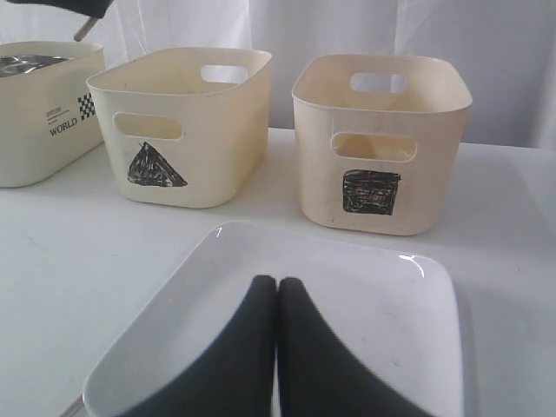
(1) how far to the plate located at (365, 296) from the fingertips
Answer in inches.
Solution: 10.6
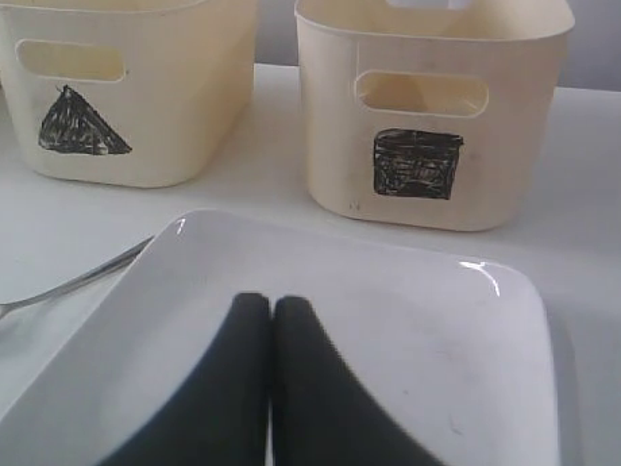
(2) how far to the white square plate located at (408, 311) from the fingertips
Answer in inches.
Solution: 10.8
